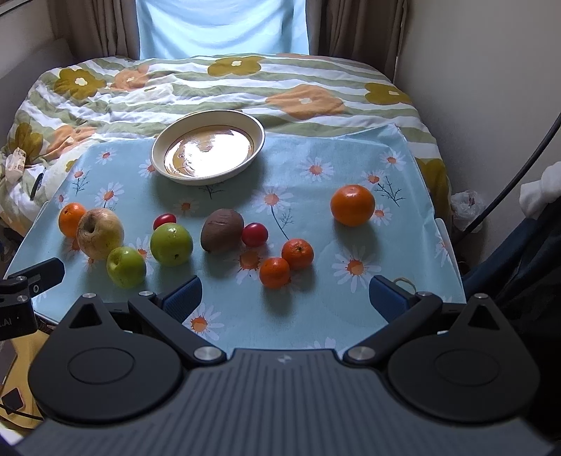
- Hey, which is nearer the camera, pixel (61,173) or pixel (304,205)?
= pixel (304,205)
- Please report the distance between the lens and pixel (491,106). Report lengths in centimetres. Digits only.
= 62.1
- Not the pixel distance, the real one: how far is pixel (491,106) from pixel (61,173)? Report lengths in centimetres. Digits only.
= 149.2
- What's the distance to pixel (286,104) from the camera position? Report lengths in centimetres. Digits only.
= 89.0
